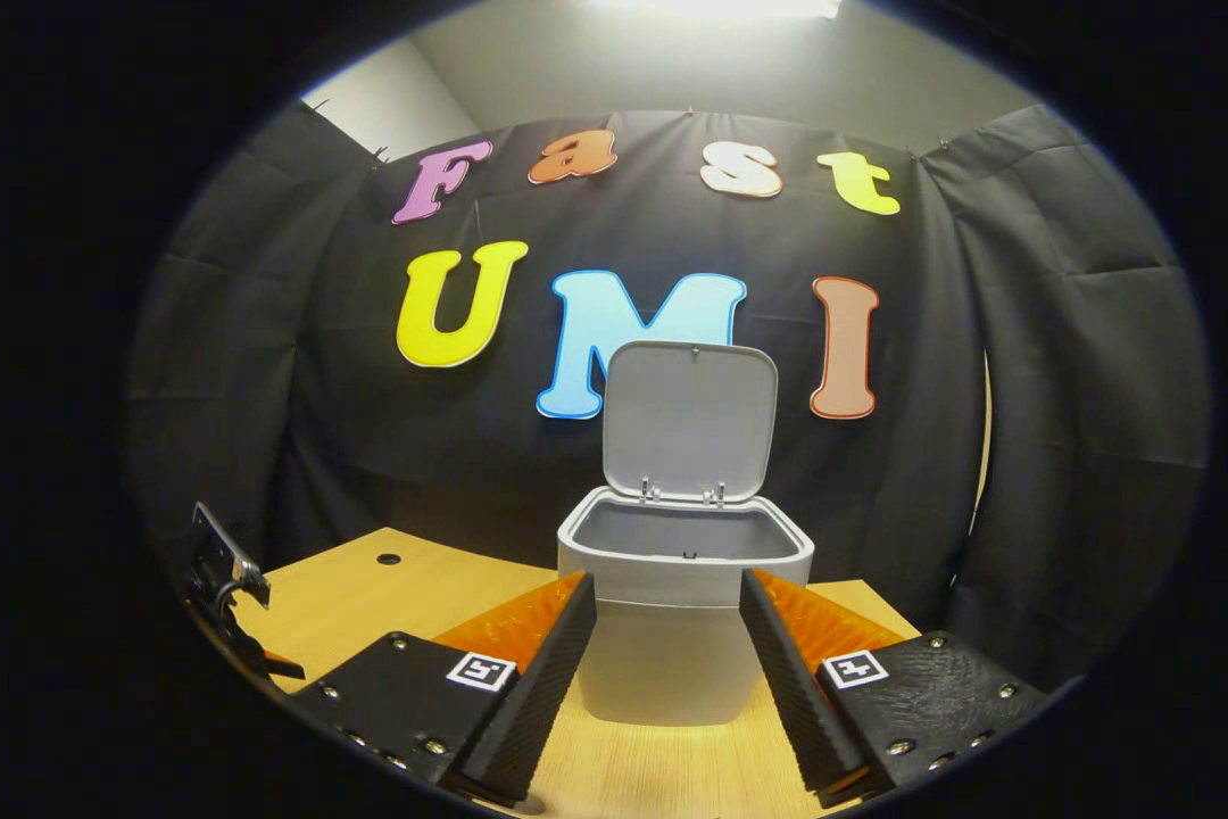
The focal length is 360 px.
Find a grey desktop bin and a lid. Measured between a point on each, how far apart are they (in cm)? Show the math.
Grey desktop bin: pixel (666, 530), depth ≈ 40.7 cm
Lid: pixel (687, 390), depth ≈ 38.5 cm
Difference across the image ≈ 18.4 cm
Depth difference = 40.7 - 38.5 = 2.2 cm
Total distance = sqrt(difference across the image^2 + depth difference^2) = sqrt(18.4^2 + 2.2^2) = 18.5 cm
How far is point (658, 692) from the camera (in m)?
0.25
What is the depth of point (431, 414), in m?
0.60
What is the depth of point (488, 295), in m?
0.59
